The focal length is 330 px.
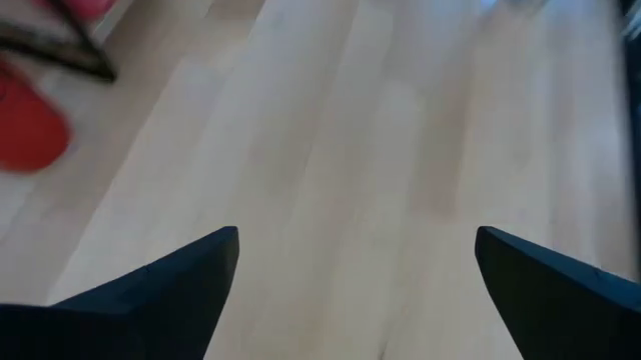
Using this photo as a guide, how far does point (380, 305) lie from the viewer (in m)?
0.254

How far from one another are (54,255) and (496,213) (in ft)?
1.175

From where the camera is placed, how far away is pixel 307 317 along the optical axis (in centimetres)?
24.2

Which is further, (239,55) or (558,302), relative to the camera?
(239,55)

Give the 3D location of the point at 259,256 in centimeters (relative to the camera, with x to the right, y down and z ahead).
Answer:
(-4.9, 5.6, 25.1)

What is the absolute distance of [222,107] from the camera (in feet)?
0.941

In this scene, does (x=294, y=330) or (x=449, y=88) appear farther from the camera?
(x=449, y=88)

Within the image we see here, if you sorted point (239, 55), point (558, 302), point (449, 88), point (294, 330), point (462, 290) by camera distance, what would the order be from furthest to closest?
point (449, 88) > point (239, 55) > point (462, 290) > point (294, 330) > point (558, 302)

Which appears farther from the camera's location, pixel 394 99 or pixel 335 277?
pixel 394 99

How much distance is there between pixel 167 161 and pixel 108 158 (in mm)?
45

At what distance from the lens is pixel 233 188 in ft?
0.868

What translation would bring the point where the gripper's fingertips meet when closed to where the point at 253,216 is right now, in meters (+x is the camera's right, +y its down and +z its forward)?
(-0.066, 0.007, 0.150)

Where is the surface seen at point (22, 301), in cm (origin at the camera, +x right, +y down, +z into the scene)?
(-20.1, 7.9, 21.5)

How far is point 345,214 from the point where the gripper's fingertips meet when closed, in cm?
16.4

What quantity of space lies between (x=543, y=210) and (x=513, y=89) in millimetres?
137

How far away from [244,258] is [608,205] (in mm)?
357

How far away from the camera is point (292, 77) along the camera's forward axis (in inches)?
12.18

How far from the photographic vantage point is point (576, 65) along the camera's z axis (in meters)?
0.383

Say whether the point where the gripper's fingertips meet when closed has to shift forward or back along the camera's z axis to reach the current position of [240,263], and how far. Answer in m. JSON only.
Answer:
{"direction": "forward", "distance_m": 0.137}

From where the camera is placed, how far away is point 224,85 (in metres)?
0.294

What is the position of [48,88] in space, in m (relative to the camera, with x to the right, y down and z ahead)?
(-0.228, -0.079, 0.266)

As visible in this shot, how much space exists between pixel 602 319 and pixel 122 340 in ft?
0.292

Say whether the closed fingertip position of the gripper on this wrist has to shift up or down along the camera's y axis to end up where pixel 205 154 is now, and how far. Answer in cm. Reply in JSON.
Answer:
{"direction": "up", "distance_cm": 4.3}

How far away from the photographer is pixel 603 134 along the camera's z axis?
0.354m

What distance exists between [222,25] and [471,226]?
0.302 meters

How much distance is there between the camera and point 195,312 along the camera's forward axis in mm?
79

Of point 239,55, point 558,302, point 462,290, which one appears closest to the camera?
point 558,302
